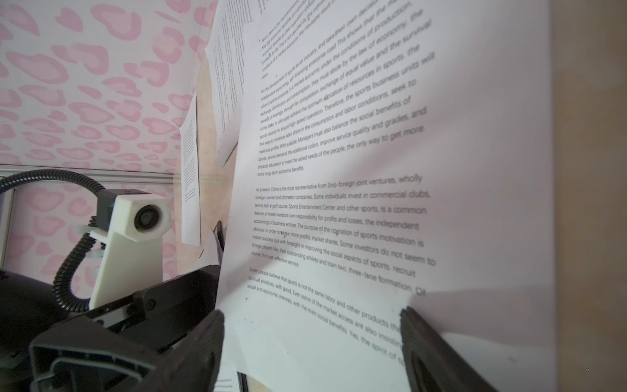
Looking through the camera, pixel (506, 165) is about 7.0 cm away.
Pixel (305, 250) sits 15.0 cm from the camera.
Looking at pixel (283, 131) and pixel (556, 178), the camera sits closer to pixel (556, 178).
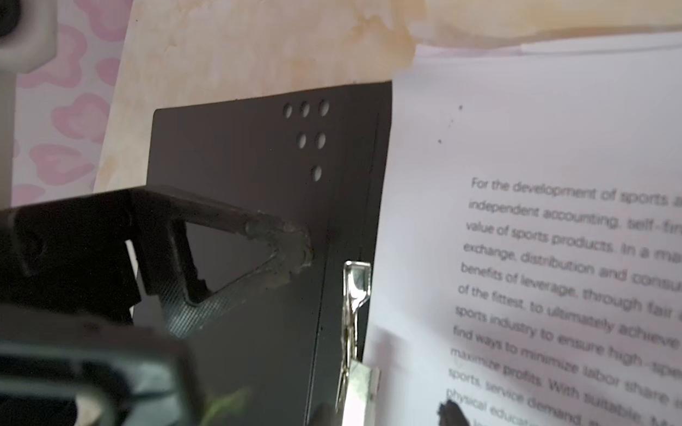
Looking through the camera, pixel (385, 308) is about 14.5 cm away.
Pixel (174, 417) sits 6.4 cm from the camera.
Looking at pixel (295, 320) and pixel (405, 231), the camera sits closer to pixel (405, 231).
